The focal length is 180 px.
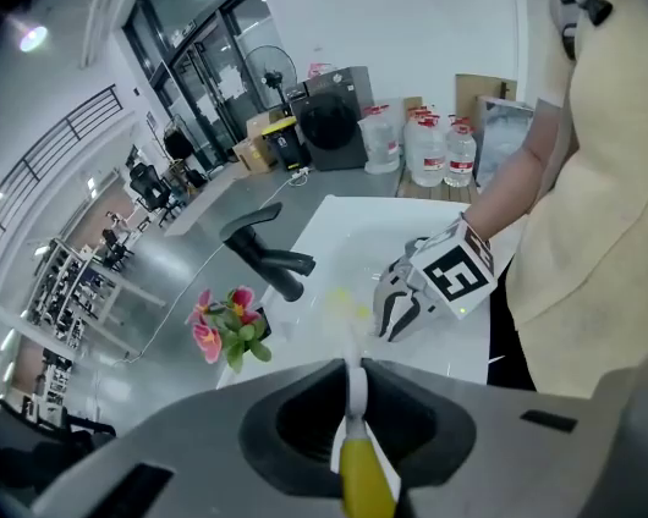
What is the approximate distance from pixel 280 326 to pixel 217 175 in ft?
13.84

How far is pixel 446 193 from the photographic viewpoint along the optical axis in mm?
1183

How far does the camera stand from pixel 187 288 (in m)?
1.41

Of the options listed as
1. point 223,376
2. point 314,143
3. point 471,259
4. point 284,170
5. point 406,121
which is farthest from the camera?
point 284,170

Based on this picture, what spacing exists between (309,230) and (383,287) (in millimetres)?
261

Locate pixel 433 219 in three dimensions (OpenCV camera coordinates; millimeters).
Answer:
(235, -90, 355)

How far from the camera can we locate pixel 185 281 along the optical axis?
4.912ft

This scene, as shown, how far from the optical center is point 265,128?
71.62 inches

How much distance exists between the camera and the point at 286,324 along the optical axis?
1.050ft

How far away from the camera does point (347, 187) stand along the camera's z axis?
1485 millimetres

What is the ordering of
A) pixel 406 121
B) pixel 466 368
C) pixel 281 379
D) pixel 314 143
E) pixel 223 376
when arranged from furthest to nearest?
pixel 314 143
pixel 406 121
pixel 223 376
pixel 466 368
pixel 281 379

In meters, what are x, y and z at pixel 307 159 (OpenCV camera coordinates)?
(-0.205, -1.134, 1.986)

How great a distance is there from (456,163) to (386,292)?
5.036 feet

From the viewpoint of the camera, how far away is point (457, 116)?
114.1 cm

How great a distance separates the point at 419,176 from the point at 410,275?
4.598 ft

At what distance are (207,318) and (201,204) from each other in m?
3.20

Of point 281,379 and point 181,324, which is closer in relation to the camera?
point 281,379

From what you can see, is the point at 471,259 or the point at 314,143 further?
the point at 314,143

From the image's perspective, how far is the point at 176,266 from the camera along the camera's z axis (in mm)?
1732

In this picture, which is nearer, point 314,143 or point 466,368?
point 466,368

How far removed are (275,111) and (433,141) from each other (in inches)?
85.50

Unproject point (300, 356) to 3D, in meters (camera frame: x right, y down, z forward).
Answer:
(-0.042, 0.158, 0.279)

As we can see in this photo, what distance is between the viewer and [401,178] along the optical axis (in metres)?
1.39
